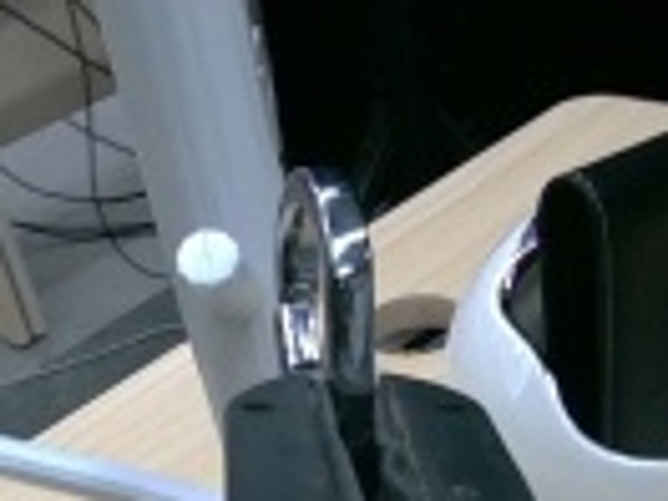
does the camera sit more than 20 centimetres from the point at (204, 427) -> yes
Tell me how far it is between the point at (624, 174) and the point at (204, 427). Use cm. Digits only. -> 23.4
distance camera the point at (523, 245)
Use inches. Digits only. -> 12.3
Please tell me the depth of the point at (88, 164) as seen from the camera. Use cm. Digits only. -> 233.9
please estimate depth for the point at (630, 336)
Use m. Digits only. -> 0.284
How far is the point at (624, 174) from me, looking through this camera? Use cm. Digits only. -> 28.1
